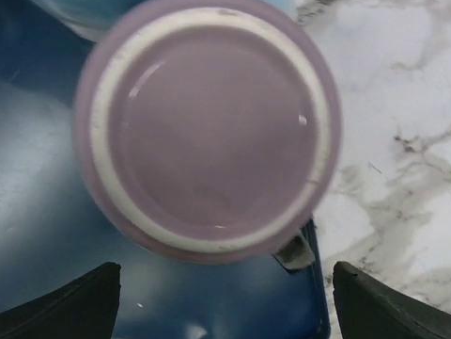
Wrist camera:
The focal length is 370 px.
| range to the dark navy tray @ (22,227) from gripper tips | 114 mm |
| the light blue mug @ (90,13) approach depth from the fingertips | 50 mm |
| L/R of the light blue mug @ (90,13) w.r.t. gripper | left |
